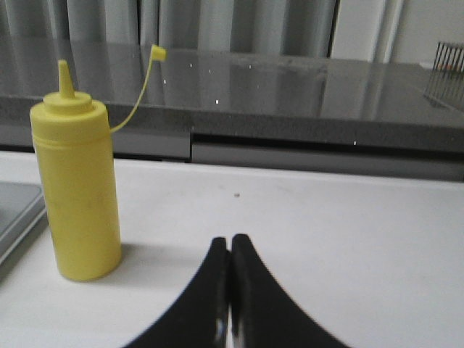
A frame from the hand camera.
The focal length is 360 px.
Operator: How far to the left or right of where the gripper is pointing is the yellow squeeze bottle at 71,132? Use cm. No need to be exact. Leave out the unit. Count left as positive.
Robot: 13
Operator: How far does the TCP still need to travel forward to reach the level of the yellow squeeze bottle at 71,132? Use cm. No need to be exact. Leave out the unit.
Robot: 18
